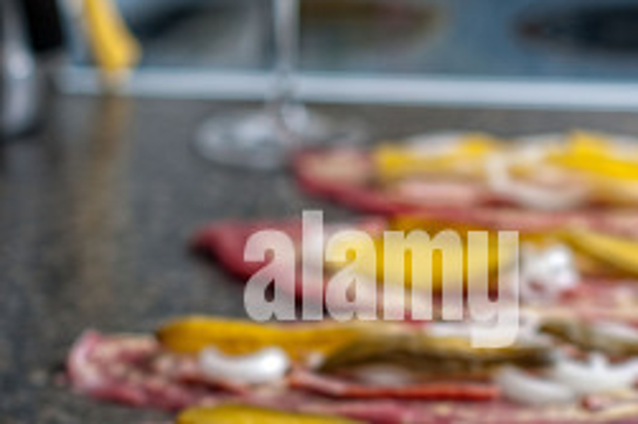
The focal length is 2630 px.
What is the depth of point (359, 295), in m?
0.959
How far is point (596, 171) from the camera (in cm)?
106.0
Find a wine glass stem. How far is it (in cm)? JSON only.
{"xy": [288, 49], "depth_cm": 116.4}
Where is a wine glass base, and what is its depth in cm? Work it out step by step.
Pixel: (268, 138)
Edge pixels: (196, 143), (362, 130)
Size in pixels = √((362 - 196)² + (143 - 130)²) = 167 px
Real size ≈ 7.3 cm
Distance = focal length × real size / size in pixels = 2630 × 7.3 / 167 = 115.0 cm
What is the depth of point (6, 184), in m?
1.110
